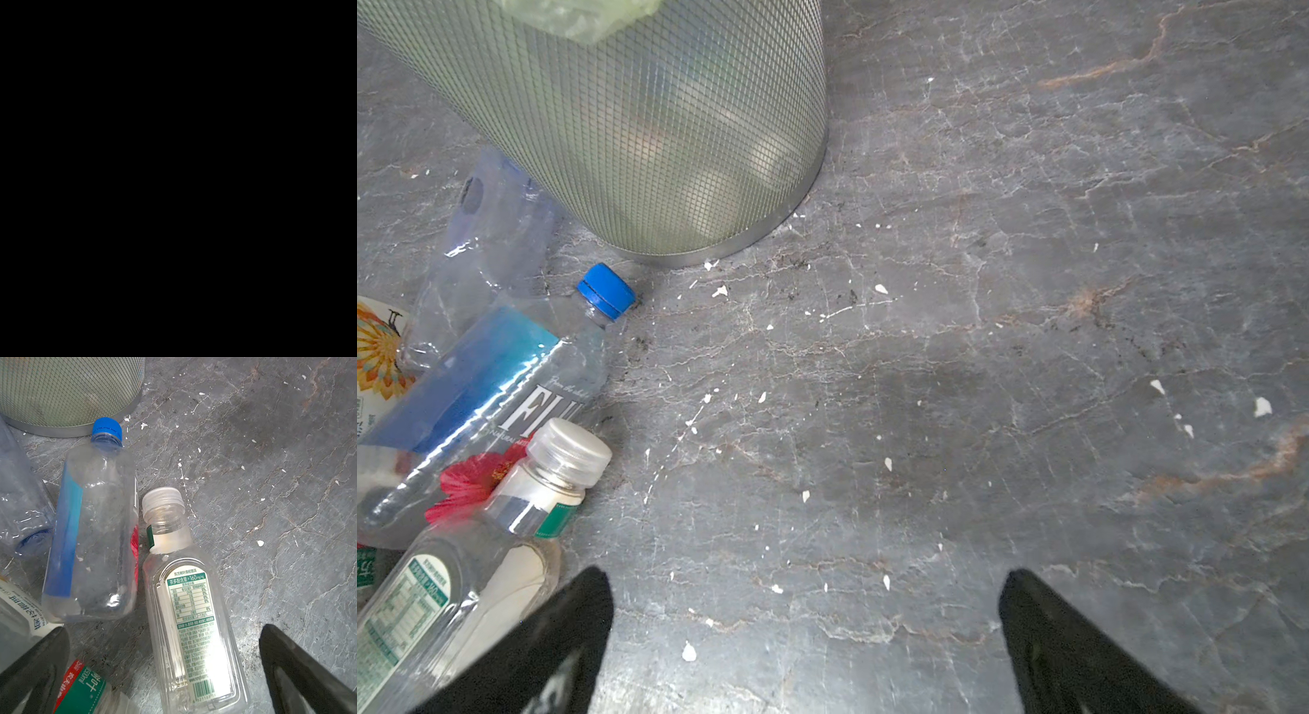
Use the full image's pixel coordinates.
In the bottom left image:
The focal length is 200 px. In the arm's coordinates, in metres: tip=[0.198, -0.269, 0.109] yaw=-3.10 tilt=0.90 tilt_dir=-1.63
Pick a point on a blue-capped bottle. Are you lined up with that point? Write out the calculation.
Blue-capped bottle: pixel (96, 530)
Going straight down, the gripper lands at: (156, 636)
Offset right in the image ≈ -0.045 m
Offset up in the image ≈ 0.067 m
Image right, in the arm's axes = (cos(yaw), sin(yaw)) = (cos(-3.10), sin(-3.10)) = (-0.999, -0.042)
Image up, in the arm's axes = (-sin(yaw), cos(yaw)) = (0.042, -0.999)
Move = offset right × image right + offset up × image up = -0.045 × (-0.999, -0.042) + 0.067 × (0.042, -0.999) = (0.048, -0.065) m
New position = tip + move = (0.198, -0.269) + (0.048, -0.065) = (0.246, -0.334) m
Length of the move = √(0.048² + (-0.065)²) = 0.081 m
Lined up (within 0.02 m)? 0.081 ≥ 0.02, so no
